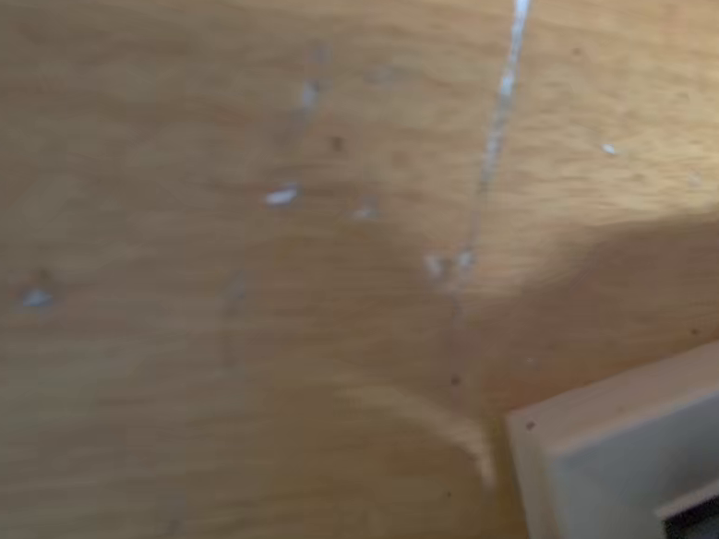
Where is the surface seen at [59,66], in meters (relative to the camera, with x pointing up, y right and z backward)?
(0.025, -0.037, -0.099)

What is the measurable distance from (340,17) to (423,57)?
1.3 centimetres

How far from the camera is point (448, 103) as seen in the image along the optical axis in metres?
0.101

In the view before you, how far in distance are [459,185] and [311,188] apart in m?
0.022

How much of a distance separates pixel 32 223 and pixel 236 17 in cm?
3.6

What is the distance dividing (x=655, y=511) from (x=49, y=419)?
0.083 metres

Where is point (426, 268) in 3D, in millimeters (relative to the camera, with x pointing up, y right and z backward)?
(0, 11, -103)

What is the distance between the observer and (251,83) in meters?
0.100

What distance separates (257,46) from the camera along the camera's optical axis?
0.328 feet

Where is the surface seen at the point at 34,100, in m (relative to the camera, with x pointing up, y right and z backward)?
(0.021, -0.039, -0.099)

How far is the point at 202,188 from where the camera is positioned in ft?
0.331

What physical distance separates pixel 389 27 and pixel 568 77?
3.0cm

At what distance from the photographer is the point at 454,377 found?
0.104 metres

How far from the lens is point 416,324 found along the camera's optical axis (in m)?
0.103

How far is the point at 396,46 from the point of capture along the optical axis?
0.330 feet

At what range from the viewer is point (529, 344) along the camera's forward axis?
0.104 m

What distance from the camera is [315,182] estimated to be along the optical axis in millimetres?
101

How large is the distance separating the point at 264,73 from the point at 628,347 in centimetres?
7.3
